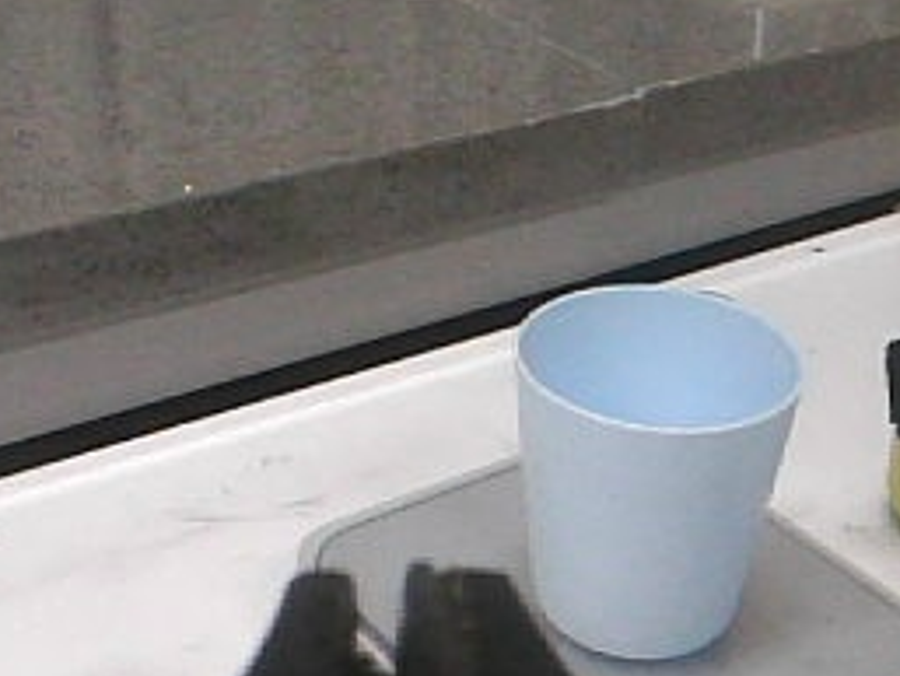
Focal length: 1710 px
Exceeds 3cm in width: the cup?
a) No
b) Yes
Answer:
b) Yes
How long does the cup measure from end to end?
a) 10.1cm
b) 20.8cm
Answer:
a) 10.1cm
